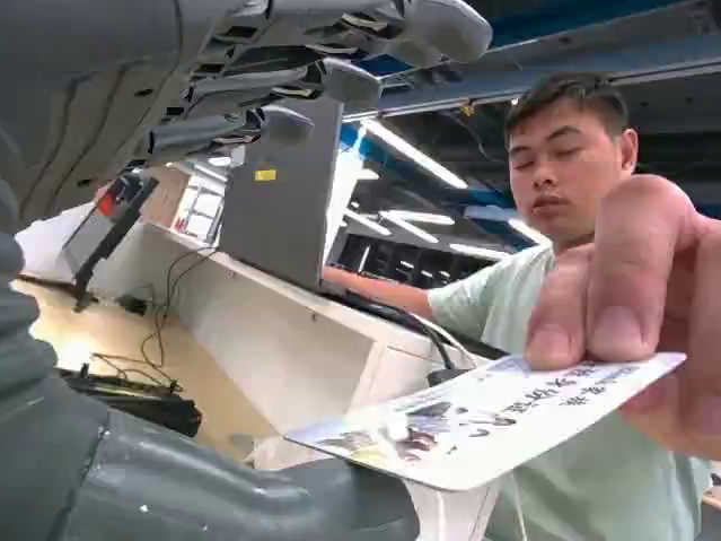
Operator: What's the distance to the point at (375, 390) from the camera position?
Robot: Around 37 cm.
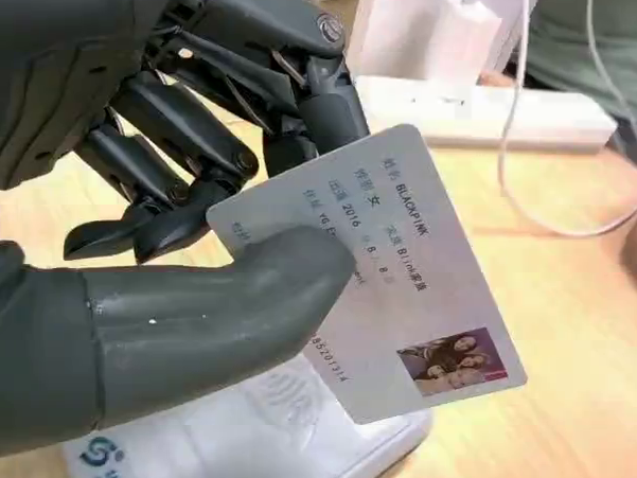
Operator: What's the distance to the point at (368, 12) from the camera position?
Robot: Around 33 cm.
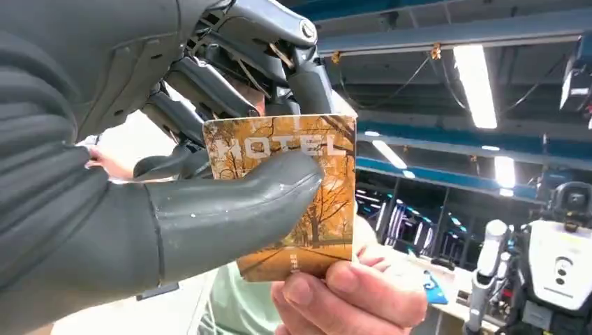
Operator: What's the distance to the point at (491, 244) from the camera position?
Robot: Around 149 cm.
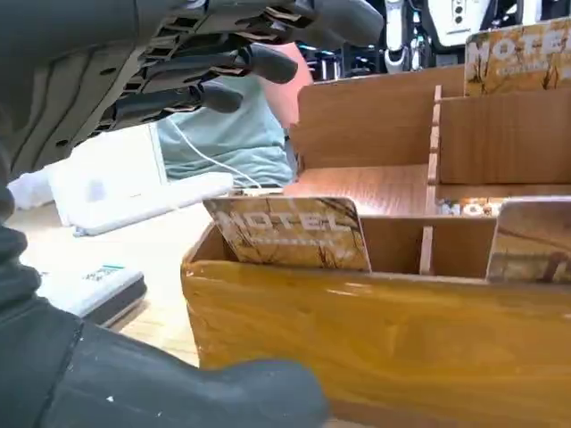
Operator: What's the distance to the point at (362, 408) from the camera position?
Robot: Around 14 cm.
